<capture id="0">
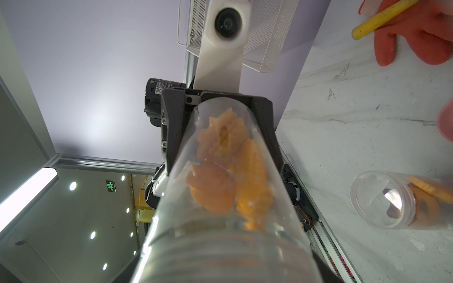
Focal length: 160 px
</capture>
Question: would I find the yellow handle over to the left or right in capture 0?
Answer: Right.

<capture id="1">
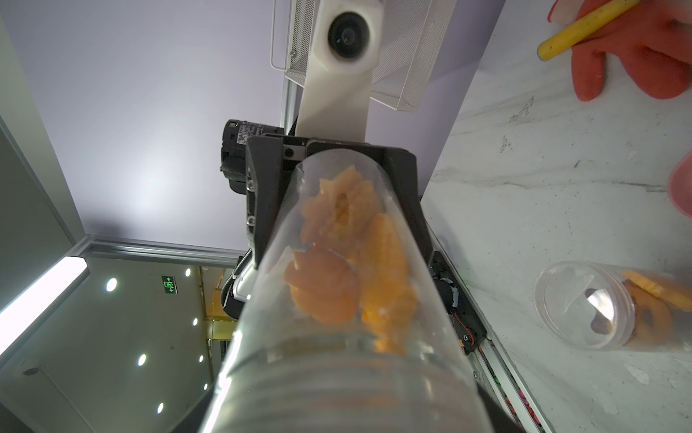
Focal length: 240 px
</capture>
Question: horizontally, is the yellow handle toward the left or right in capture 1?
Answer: Right.

